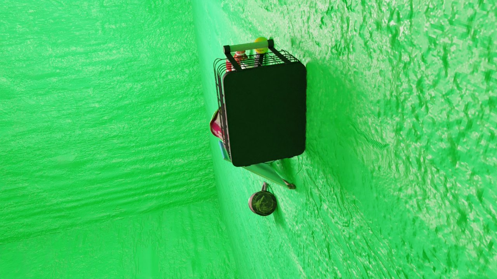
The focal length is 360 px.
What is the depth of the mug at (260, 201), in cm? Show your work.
Opposite edges: (271, 192), (253, 212)
True size ≈ 8.8 cm
Size in pixels = √((271 - 253)² + (212 - 192)²) = 27 px
Distance from the camera = focal length × true size / size in pixels = 360 × 8.8 / 27 = 117.3 cm
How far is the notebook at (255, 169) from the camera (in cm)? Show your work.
Opposite edges: (220, 149), (294, 185)
True size ≈ 22.6 cm
Size in pixels = √((294 - 220)² + (185 - 149)²) = 82 px
Distance from the camera = focal length × true size / size in pixels = 360 × 22.6 / 82 = 99.2 cm
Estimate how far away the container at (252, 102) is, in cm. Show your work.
Opposite edges: (264, 37), (264, 162)
True size ≈ 26.6 cm
Size in pixels = 162 - 37 = 125 px
Distance from the camera = focal length × true size / size in pixels = 360 × 26.6 / 125 = 76.6 cm
